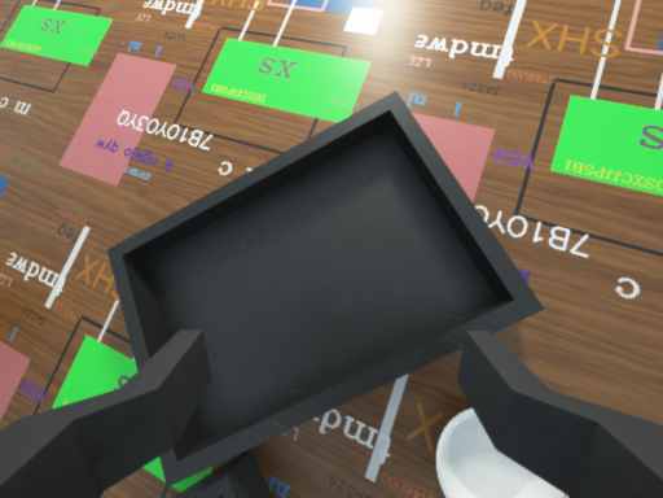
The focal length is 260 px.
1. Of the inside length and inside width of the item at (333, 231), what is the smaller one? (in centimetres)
11.8 centimeters
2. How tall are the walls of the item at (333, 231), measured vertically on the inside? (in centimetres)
1.7 centimeters
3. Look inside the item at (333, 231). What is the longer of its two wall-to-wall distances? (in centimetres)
18.2 centimeters
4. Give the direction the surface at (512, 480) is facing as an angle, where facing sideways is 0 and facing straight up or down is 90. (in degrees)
90 degrees
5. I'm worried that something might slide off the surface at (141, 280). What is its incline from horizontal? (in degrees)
90 degrees
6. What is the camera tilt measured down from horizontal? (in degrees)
75 degrees
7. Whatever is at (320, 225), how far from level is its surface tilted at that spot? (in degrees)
0 degrees
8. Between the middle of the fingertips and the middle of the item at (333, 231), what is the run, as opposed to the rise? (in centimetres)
4.5 centimeters
